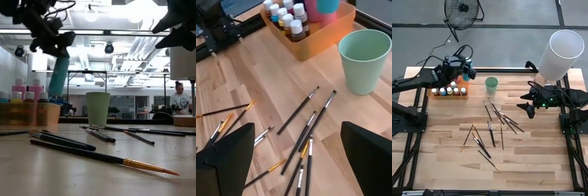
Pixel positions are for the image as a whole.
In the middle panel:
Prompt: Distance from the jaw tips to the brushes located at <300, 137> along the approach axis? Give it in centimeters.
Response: 20

